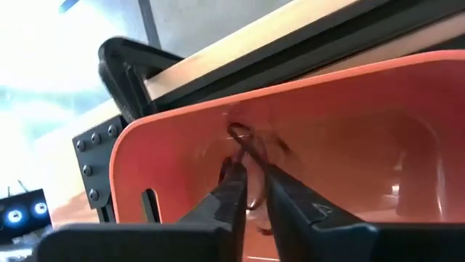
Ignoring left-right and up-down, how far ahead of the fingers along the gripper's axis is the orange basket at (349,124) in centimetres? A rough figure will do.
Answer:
1 centimetre.
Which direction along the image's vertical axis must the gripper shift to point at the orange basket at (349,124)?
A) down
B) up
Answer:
B
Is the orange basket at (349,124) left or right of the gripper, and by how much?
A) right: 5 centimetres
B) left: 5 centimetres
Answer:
A
